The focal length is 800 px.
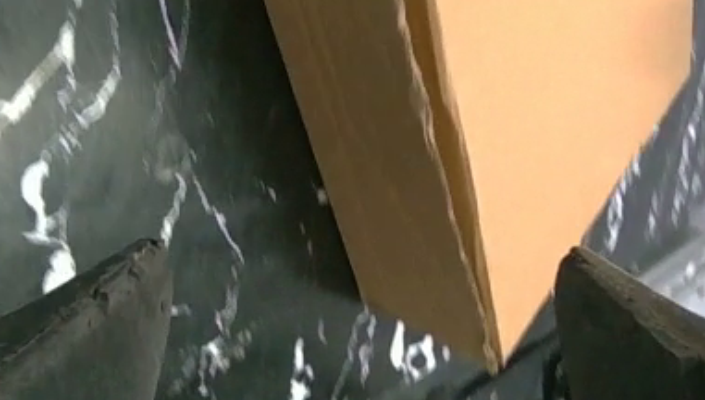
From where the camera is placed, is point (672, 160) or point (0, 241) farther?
point (672, 160)

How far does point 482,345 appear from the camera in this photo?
264 mm

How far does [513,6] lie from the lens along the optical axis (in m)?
0.21

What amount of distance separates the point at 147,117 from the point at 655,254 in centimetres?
54.9

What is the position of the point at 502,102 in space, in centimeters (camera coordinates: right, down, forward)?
(4.1, -2.7, 21.9)

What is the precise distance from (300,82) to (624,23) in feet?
0.41

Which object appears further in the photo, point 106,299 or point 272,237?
point 272,237

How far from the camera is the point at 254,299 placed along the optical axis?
0.26m

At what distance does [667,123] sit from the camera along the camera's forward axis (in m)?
0.58

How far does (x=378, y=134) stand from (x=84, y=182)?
78mm

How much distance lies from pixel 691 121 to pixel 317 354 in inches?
17.96

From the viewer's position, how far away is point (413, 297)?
10.71 inches

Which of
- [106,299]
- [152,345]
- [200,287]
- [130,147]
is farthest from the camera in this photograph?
[200,287]

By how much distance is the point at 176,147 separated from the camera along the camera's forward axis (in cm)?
21.3

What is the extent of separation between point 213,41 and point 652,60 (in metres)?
0.19

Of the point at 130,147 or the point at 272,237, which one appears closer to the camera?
the point at 130,147

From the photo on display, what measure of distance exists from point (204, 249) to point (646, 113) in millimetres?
196

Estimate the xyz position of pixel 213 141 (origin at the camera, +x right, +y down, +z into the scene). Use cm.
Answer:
(-3.8, -1.6, 22.3)

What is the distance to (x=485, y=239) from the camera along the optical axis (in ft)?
0.77

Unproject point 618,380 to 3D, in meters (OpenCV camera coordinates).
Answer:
(0.037, 0.025, 0.110)

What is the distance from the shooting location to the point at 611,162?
0.30 m

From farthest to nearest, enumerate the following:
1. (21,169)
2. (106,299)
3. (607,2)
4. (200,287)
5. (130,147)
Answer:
(607,2) > (200,287) > (130,147) > (21,169) > (106,299)

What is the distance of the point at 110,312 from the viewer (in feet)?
0.38
